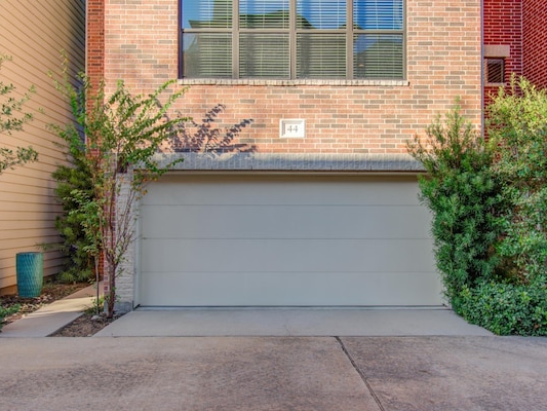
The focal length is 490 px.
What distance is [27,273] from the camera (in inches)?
346

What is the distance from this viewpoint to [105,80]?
7500 millimetres

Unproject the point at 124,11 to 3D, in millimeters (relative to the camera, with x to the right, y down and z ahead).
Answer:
(-2265, -2947, 7517)

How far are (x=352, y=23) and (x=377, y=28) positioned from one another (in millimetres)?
401

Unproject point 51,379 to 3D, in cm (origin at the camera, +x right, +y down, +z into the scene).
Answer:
(-204, 160, 456)

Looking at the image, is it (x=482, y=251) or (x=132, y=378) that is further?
(x=482, y=251)

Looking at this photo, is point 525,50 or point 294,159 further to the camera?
point 525,50

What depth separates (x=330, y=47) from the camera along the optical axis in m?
7.73

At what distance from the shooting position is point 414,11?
7.59m

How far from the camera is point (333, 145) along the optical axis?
24.6 feet

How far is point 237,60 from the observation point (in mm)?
7678

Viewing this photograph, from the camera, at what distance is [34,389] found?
14.2 feet

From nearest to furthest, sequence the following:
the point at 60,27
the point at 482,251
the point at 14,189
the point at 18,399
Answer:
the point at 18,399 → the point at 482,251 → the point at 14,189 → the point at 60,27

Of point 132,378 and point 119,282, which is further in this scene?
point 119,282

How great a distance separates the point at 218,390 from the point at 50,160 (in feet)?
26.8

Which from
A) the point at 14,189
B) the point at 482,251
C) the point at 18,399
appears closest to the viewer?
the point at 18,399

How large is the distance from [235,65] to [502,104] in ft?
13.4

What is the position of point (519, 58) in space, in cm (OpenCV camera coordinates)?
(522, -312, 1028)

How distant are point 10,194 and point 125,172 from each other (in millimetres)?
3035

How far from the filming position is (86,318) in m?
7.05

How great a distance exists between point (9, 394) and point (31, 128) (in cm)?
685

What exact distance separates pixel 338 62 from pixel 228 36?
5.81 ft

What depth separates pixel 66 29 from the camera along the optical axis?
11.3m
